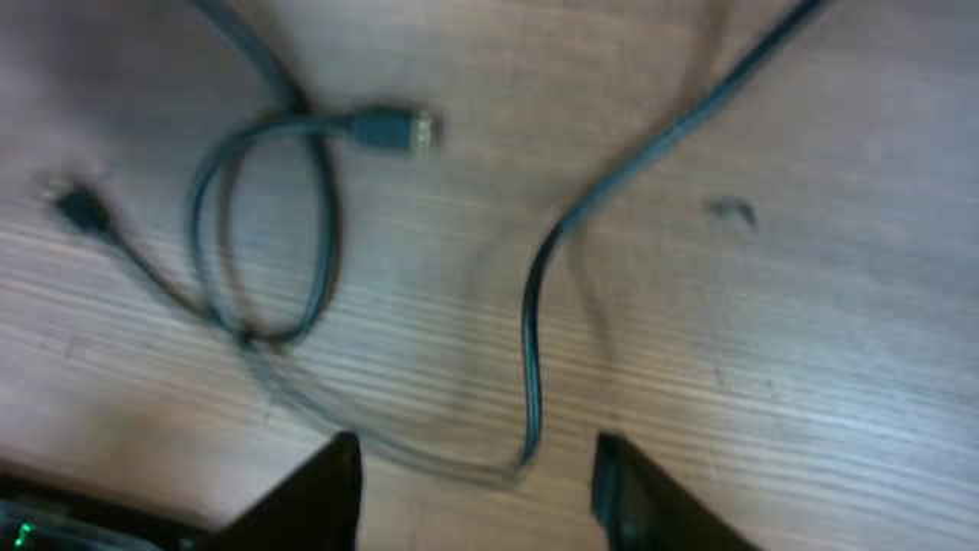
**Question:** Measure the sideways offset of the small plug at pixel (395, 129) from the jaws. Use centimeters. Answer in JSON. Positive means left.
**Answer:** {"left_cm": 3.3}

**Question:** In the direction the gripper is pointing, how far off is the small plug at pixel (395, 129) (centimeters)? Answer in JSON.
**Answer:** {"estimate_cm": 11.2}

**Question:** Do the fingers need to come up or go down in the wrist cam's view to aim at the small plug at pixel (395, 129)? Answer in JSON.
**Answer:** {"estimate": "up"}

